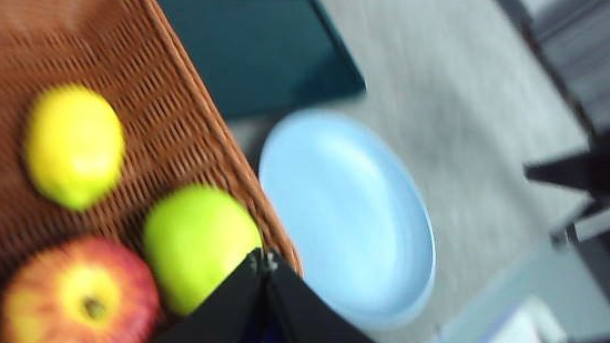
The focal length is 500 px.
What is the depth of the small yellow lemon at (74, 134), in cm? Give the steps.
True span ≈ 7.8 cm
Edges: (74, 84), (74, 210)
Apparent span = 210 − 84 = 126 px
Distance from the camera = focal length × true span ÷ apparent span = 500 × 7.8 ÷ 126 = 31.0 cm
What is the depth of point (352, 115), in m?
0.552
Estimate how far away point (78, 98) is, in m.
0.306
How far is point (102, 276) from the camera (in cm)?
24.7
